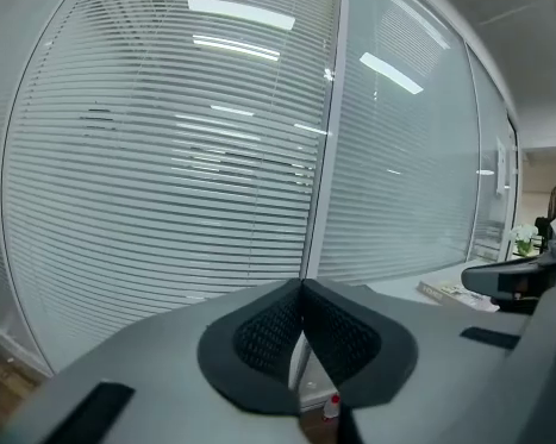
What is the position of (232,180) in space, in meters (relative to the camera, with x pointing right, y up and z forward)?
(-0.105, 0.093, 0.402)

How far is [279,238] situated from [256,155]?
0.695ft

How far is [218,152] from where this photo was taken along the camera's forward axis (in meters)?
0.380

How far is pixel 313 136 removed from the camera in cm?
41.9

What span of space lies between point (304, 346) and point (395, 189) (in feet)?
1.927

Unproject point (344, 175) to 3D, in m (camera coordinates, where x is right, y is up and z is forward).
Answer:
(0.182, 0.126, 0.457)

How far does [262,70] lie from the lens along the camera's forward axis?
35.3cm

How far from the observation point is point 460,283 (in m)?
0.430

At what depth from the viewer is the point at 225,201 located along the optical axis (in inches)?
16.11

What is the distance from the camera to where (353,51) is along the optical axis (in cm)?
37.8

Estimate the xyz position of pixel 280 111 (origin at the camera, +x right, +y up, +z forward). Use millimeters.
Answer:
(0, 269, 388)

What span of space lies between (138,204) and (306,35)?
627mm

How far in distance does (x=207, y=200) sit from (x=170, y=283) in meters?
0.227

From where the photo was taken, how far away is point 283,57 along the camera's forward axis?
354mm

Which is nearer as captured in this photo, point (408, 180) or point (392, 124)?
point (392, 124)

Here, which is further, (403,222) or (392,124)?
(403,222)

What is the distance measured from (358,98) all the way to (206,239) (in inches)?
22.43

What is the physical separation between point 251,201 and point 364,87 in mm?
482

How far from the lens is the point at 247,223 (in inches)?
16.97

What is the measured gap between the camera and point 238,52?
0.329 m
